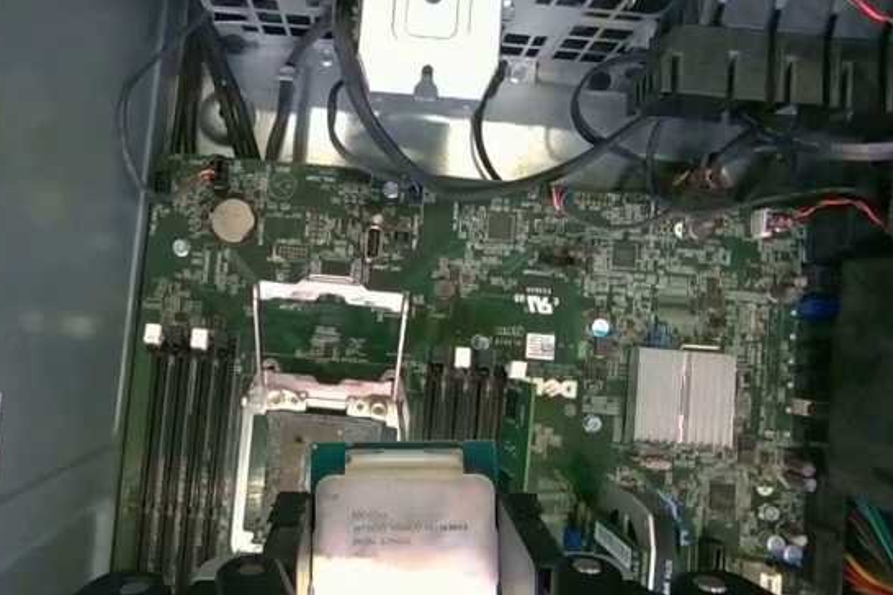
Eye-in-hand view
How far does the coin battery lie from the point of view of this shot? 11.6 inches
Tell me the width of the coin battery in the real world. 0.9 inches
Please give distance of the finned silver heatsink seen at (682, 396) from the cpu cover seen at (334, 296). 6.3 inches
